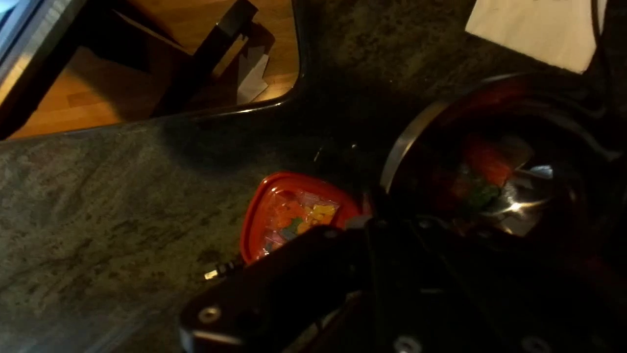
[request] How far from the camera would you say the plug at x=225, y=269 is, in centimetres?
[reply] 50.7 centimetres
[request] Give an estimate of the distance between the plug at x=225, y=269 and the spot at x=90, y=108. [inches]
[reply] 49.8 inches
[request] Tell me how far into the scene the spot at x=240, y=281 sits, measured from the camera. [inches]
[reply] 3.9 inches
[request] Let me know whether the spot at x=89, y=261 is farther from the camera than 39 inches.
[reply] No
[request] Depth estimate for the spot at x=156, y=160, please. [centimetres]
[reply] 51.3 centimetres
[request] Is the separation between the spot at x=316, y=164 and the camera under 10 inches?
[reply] No
